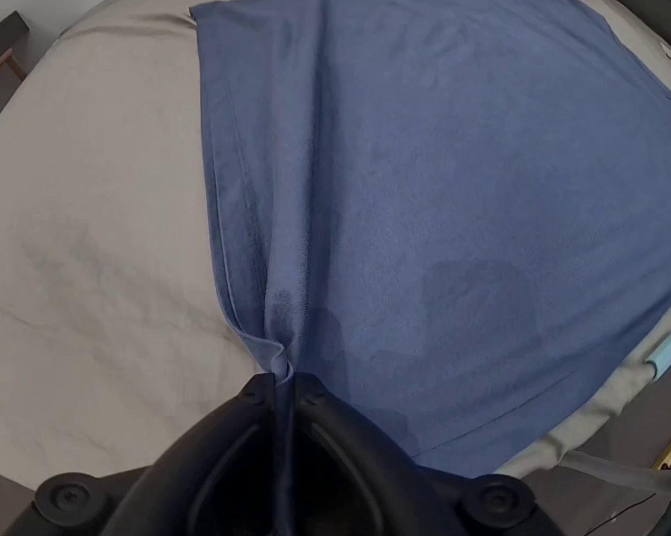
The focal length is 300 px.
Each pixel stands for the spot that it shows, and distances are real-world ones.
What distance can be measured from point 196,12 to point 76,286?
395 mm

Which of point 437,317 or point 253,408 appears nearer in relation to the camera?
point 253,408

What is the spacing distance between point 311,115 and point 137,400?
0.196 m

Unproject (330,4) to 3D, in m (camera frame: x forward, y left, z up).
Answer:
(0.245, -0.008, 0.289)

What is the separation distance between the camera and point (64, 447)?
0.359 ft

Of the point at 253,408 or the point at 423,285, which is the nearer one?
the point at 253,408

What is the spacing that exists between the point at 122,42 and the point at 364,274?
538 millimetres

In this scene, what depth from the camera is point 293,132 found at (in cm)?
16.7

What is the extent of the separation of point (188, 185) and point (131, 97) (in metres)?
0.176

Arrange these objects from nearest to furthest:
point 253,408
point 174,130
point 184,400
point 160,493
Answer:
point 160,493 < point 253,408 < point 184,400 < point 174,130

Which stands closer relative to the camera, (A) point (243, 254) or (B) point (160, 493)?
(B) point (160, 493)

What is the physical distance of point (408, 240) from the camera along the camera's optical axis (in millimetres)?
149

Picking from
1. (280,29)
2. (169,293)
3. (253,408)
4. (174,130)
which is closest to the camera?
(253,408)

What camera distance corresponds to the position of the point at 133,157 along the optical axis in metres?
0.188

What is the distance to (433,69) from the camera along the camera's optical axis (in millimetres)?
197

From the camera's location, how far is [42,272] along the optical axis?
0.155m

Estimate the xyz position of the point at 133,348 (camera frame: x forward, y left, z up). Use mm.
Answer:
(134, 107, -46)

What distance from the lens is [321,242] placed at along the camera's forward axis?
0.490 ft

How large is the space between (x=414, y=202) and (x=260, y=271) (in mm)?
89

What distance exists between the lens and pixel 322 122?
177 mm

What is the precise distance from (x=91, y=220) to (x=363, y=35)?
28.0 cm

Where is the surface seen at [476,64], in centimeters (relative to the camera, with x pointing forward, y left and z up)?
(20.0, -12.8, 16.7)

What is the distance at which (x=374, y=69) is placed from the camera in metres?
0.198
